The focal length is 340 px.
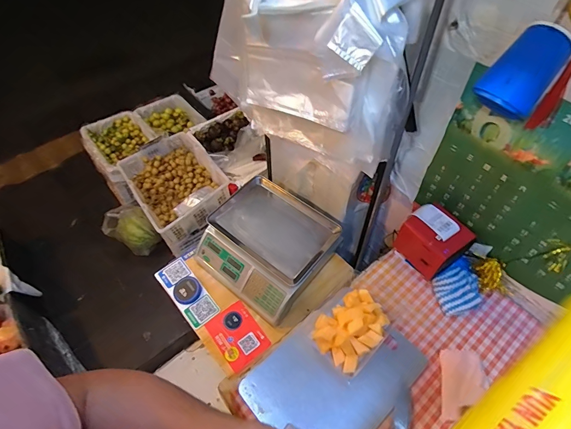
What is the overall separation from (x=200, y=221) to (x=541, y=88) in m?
1.290

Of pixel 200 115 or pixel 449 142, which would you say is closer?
pixel 449 142

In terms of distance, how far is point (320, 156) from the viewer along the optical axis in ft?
2.650

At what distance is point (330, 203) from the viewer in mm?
1102

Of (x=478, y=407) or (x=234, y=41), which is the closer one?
(x=478, y=407)

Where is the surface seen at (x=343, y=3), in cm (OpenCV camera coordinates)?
(9.0, -32.9, 53.6)

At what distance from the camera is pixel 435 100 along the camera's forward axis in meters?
0.758

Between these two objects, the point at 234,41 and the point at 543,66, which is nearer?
the point at 543,66

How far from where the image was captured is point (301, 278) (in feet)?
3.082

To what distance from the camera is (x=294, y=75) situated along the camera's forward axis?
704mm

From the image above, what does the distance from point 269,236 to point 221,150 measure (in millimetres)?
880

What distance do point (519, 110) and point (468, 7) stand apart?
0.725ft

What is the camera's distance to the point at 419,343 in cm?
76.4

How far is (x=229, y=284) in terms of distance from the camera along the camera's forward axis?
1.025 m

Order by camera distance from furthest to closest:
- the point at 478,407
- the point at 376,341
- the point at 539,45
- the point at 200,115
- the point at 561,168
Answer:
1. the point at 200,115
2. the point at 376,341
3. the point at 561,168
4. the point at 539,45
5. the point at 478,407

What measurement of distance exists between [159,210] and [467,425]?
1.470 metres

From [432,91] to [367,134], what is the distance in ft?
0.659

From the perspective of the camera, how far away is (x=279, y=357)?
747 millimetres

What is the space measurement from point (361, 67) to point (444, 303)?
1.865ft

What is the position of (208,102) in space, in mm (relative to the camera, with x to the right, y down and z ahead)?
(-514, -743, 2284)

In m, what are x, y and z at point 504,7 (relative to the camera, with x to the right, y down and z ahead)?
(0.356, -0.336, 0.558)

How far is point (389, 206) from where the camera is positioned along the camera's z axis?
1.023 metres

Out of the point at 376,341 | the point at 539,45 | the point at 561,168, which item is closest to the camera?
the point at 539,45
